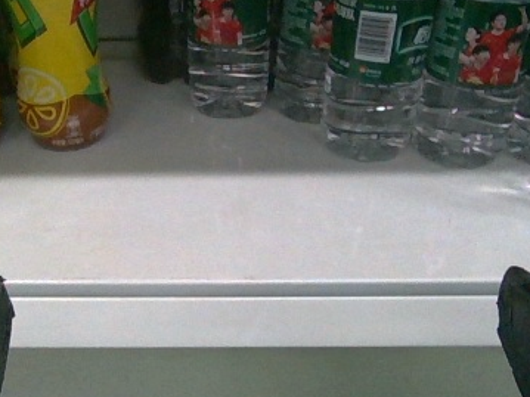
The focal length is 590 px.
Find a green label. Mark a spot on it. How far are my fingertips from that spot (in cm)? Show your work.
Where the fingertips would meet: at (248, 308), depth: about 10.0 cm
Green label: at (380, 34), depth: about 36.9 cm
Ahead = object depth - fingertip depth = 36.9 - 10.0 = 26.9 cm
Right of the fingertips: about 10.5 cm
Down from the fingertips: about -11.1 cm
Total distance = sqrt(ahead^2 + right^2 + down^2) = sqrt(26.9^2 + 10.5^2 + (-11.1)^2) = 30.9 cm
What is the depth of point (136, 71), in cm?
56.3
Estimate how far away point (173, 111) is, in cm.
49.3
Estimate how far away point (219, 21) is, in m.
0.437
